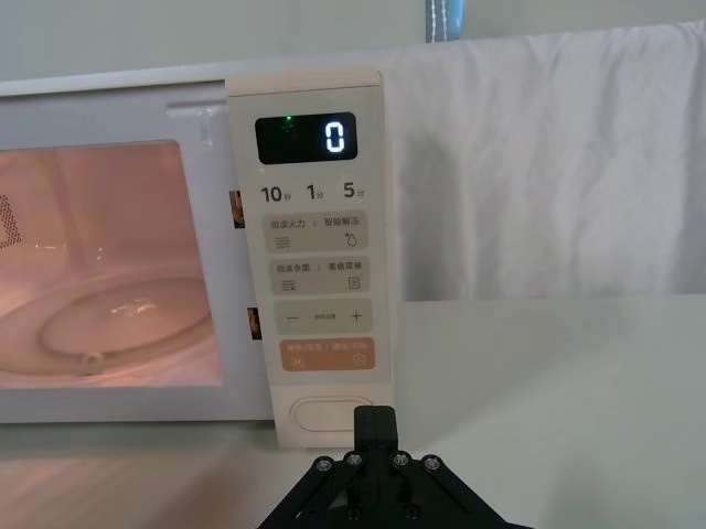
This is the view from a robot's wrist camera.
For this image, determine the depth of the button seen at (335, 412). Roughly is fine.
29 cm

I wonder if the surface at (520, 202) is further away from the camera than the surface at (545, 441).
yes

Estimate the camera's range to the surface at (158, 194). Roughly is fine.
54 cm

Depth to the surface at (338, 414), please. Roughly is fine.
29 cm

